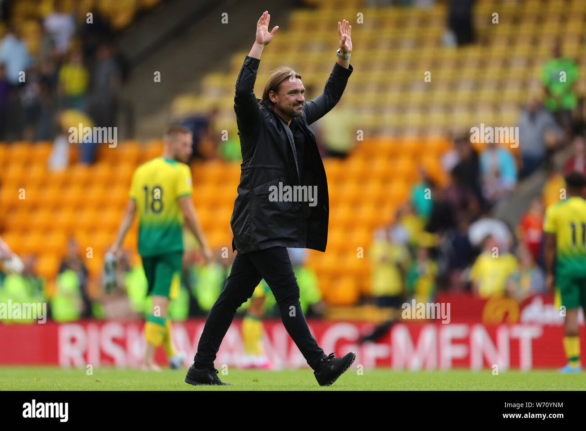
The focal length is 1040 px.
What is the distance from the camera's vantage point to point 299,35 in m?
20.7

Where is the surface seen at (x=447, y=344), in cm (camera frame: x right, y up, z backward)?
(192, -160, -1288)

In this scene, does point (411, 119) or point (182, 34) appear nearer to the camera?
point (411, 119)

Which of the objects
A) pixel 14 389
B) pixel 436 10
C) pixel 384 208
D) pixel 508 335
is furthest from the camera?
pixel 436 10

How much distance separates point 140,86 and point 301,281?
328 inches

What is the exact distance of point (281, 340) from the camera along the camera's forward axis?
13500 millimetres

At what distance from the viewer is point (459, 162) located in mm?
15211

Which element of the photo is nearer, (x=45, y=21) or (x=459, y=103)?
(x=459, y=103)

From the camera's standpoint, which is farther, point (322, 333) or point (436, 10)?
point (436, 10)

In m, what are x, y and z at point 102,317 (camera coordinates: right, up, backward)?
(-2.92, -1.55, -15.84)

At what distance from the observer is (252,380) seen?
326 inches

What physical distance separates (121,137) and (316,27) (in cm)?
450

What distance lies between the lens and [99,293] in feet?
53.3

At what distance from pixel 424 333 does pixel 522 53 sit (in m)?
7.31

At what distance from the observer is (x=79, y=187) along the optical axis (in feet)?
64.0

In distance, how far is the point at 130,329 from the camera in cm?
1398

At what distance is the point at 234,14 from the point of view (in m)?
21.9

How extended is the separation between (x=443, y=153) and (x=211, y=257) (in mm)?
8383

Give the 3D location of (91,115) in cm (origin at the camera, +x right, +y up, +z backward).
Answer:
(-381, 190, -1959)

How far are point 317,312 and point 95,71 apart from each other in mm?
8081

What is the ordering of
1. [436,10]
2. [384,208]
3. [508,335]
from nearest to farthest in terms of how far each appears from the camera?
[508,335]
[384,208]
[436,10]

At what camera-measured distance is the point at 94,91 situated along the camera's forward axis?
19.6m
